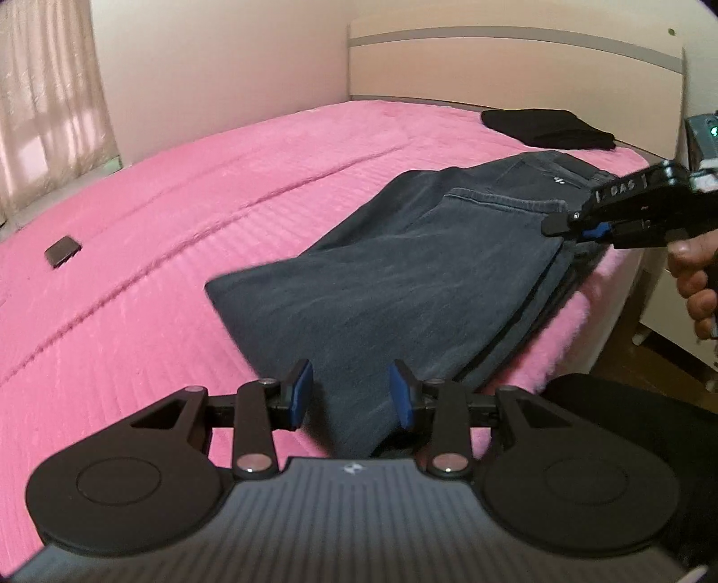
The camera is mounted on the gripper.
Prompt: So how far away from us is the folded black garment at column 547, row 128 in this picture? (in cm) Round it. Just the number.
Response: 71

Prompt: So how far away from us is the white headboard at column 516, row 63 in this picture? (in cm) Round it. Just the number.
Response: 91

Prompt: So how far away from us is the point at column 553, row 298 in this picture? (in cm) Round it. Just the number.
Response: 25

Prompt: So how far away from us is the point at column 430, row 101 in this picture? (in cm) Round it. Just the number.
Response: 130

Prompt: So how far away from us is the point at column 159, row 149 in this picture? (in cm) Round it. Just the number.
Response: 121

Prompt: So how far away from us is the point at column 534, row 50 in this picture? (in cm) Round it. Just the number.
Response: 83

